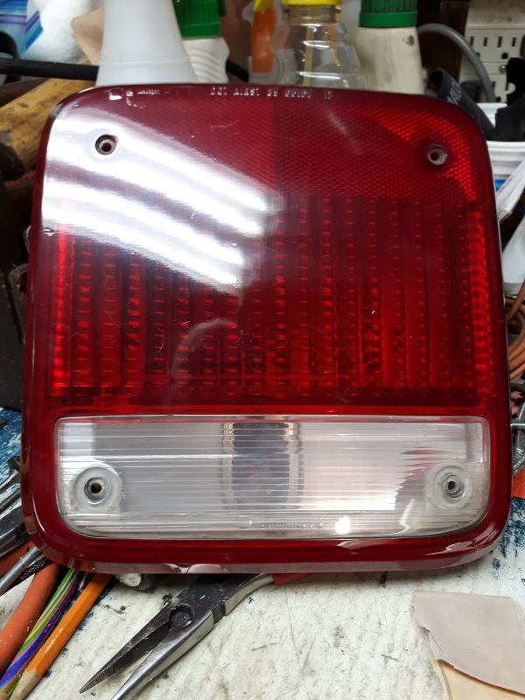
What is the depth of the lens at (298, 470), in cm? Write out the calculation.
Edge pixels: (56, 478), (488, 478)
Actual size ≈ 20.7 cm
Apparent size = 488 - 56 = 432 px
Focal length ≈ 630 px
Distance = focal length × actual size / apparent size = 630 × 20.7 / 432 = 30.2 cm
